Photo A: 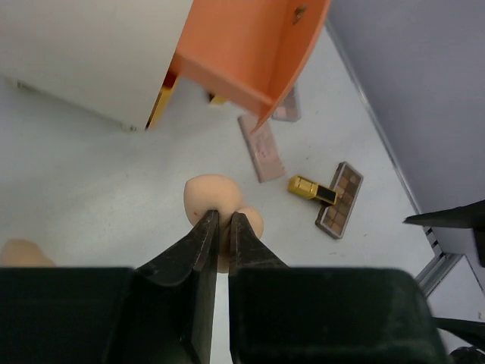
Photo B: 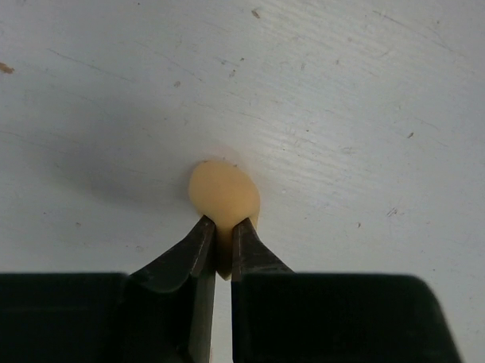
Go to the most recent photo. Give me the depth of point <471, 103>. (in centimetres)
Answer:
Estimated at 14.8cm.
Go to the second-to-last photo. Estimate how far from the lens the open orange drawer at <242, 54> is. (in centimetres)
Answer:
The open orange drawer at <242, 54> sits about 25.6cm away.
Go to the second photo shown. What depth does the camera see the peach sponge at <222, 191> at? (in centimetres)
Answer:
About 13.7cm.
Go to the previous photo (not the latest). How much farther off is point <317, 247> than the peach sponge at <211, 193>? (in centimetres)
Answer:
It's 33.3cm deeper.
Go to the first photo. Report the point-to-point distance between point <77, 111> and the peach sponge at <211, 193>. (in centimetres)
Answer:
Approximately 29.6cm.
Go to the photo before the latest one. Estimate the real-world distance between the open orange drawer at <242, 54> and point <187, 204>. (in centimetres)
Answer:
~16.6cm
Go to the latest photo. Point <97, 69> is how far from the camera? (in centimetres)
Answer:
Point <97, 69> sits about 13.0cm away.
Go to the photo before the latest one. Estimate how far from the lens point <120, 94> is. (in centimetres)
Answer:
I'd estimate 23.0cm.
